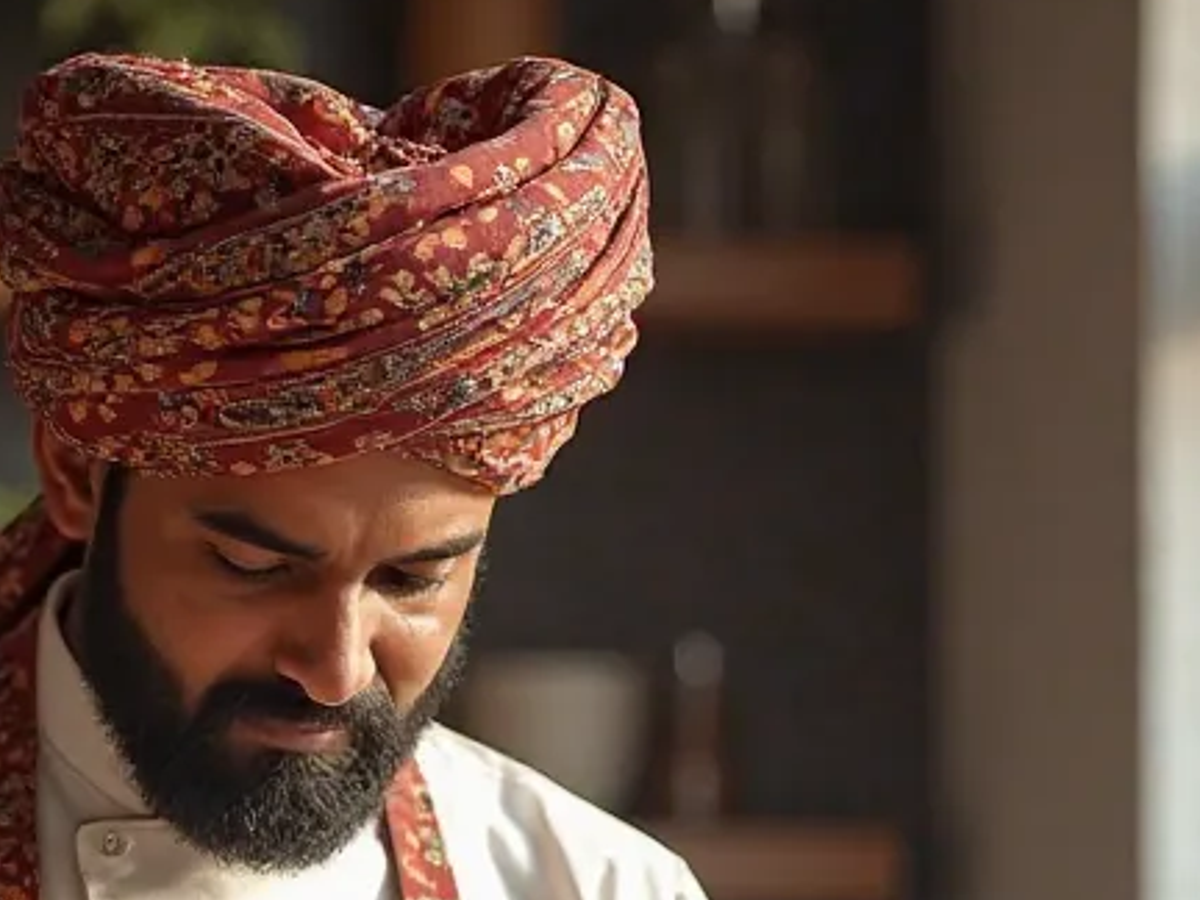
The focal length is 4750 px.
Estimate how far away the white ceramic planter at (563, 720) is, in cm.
460.2
